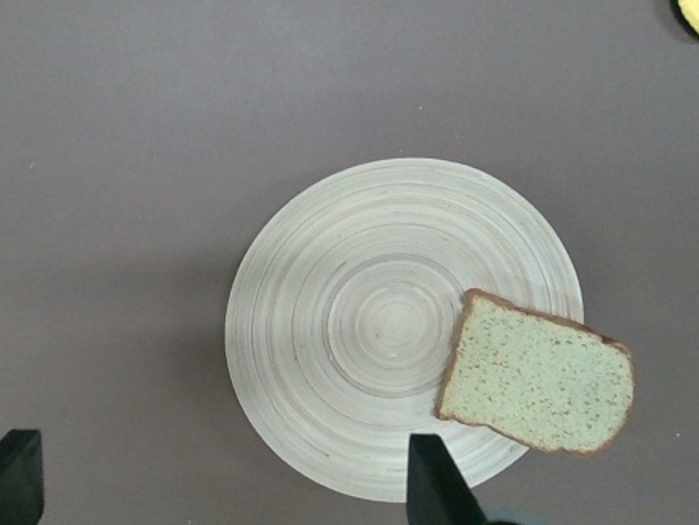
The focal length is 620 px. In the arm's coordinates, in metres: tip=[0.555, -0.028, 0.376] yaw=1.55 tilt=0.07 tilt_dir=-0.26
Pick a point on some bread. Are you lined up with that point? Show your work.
Bread: pixel (538, 378)
Spot straight below the gripper: (262, 214)
Offset right in the picture ≈ 0.222 m
Offset up in the picture ≈ -0.129 m
Picture right, in the arm's axes = (cos(yaw), sin(yaw)) = (cos(1.55), sin(1.55)) = (0.021, 1.000)
Picture up, in the arm's axes = (-sin(yaw), cos(yaw)) = (-1.000, 0.021)
Move = offset right × picture right + offset up × picture up = 0.222 × (0.021, 1.000) + (-0.129) × (-1.000, 0.021) = (0.134, 0.219) m
Target = tip + move = (0.555, -0.028) + (0.134, 0.219) = (0.689, 0.191) m
Length of the move = √(0.134² + 0.219²) = 0.257 m
Lined up (within 0.02 m)? 0.257 ≥ 0.02, so no
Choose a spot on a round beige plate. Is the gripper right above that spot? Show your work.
Round beige plate: pixel (346, 295)
Spot straight below the gripper: (262, 214)
Offset right in the picture ≈ 0.070 m
Offset up in the picture ≈ -0.071 m
Picture right, in the arm's axes = (cos(yaw), sin(yaw)) = (cos(1.55), sin(1.55)) = (0.021, 1.000)
Picture up, in the arm's axes = (-sin(yaw), cos(yaw)) = (-1.000, 0.021)
Move = offset right × picture right + offset up × picture up = 0.070 × (0.021, 1.000) + (-0.071) × (-1.000, 0.021) = (0.072, 0.069) m
Target = tip + move = (0.555, -0.028) + (0.072, 0.069) = (0.627, 0.041) m
Length of the move = √(0.072² + 0.069²) = 0.100 m
Lined up (within 0.02 m)? 0.100 ≥ 0.02, so no
